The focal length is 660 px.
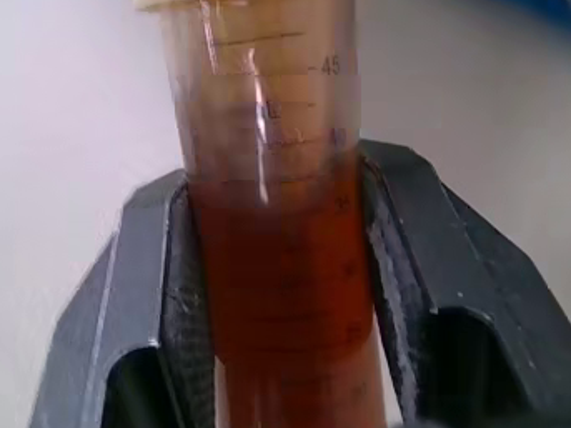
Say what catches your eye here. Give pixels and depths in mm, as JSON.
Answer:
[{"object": "cream-capped brown tube", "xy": [268, 187], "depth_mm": 79}]

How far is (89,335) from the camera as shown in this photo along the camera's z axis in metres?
0.065

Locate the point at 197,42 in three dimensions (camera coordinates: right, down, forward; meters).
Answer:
(-0.010, -0.020, 0.075)

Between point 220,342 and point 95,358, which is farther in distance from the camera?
point 220,342

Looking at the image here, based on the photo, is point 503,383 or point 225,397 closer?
point 503,383

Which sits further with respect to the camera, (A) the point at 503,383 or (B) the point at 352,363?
(B) the point at 352,363

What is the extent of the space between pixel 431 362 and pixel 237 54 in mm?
39

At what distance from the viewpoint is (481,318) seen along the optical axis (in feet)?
0.211

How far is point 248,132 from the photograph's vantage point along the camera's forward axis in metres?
0.077

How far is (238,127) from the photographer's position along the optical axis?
0.251 ft

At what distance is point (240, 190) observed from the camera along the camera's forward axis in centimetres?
7.9

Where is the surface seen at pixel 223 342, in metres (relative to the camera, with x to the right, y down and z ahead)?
(-0.008, 0.017, 0.088)

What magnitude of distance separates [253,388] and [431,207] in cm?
3.4

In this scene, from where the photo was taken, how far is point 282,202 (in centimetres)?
7.9

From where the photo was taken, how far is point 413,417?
0.236 ft

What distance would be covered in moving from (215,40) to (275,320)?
0.035 meters

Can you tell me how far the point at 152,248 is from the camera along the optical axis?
0.074 meters

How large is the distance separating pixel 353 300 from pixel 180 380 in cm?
2.9
